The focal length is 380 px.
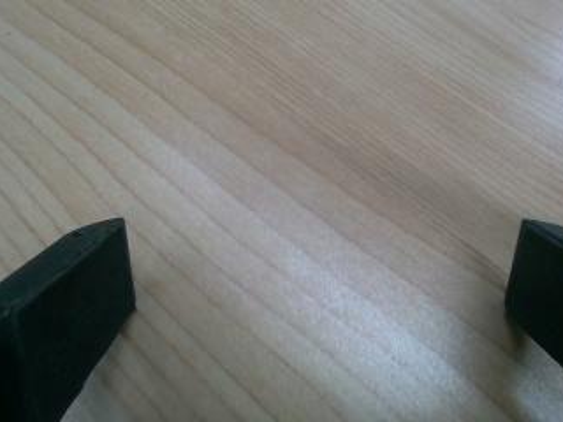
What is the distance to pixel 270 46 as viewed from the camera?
136 mm

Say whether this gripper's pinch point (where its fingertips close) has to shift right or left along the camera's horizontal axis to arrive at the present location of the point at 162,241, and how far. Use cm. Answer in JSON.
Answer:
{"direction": "left", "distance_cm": 4.2}

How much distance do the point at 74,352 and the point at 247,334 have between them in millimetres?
38

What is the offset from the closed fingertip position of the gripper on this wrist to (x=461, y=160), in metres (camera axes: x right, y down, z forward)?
(0.044, -0.021, 0.001)

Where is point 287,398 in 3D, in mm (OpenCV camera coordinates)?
(1, 42, 86)

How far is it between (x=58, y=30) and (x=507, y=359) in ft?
0.581

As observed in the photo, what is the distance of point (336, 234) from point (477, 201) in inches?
1.64

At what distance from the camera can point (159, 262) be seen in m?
0.100

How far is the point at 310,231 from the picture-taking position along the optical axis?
0.340ft

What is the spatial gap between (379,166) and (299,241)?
34 millimetres

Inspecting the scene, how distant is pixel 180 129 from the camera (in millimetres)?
120

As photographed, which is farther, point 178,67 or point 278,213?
point 178,67

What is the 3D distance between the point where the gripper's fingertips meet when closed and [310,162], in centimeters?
2.1

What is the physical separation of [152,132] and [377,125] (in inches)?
2.77

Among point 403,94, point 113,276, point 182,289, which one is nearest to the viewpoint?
point 113,276

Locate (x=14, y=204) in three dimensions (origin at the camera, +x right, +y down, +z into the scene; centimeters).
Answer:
(-7.6, -0.2, 10.8)

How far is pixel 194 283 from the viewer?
3.84 inches

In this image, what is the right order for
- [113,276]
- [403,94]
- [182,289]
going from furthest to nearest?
[403,94], [182,289], [113,276]

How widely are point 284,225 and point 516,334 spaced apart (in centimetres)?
6.3

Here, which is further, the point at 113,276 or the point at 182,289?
the point at 182,289

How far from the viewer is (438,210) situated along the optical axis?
0.349 feet

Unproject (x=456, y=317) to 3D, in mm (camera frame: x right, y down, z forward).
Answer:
(43, 26, 93)

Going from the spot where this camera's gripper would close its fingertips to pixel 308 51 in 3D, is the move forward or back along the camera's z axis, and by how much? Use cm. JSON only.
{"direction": "forward", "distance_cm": 2.2}

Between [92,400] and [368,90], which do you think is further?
[368,90]

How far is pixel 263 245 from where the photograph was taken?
10.2 cm

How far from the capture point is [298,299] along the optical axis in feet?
0.313

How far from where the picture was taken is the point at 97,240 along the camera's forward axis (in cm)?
7.2
